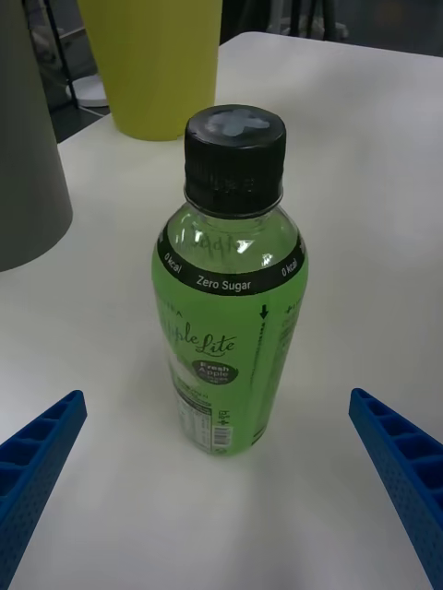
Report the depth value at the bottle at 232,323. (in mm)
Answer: 128 mm
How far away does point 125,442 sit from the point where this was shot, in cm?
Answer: 25 cm
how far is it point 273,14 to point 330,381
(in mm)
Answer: 1952 mm
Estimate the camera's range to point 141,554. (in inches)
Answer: 8 in
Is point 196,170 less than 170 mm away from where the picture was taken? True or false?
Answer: true
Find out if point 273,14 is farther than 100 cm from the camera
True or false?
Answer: true
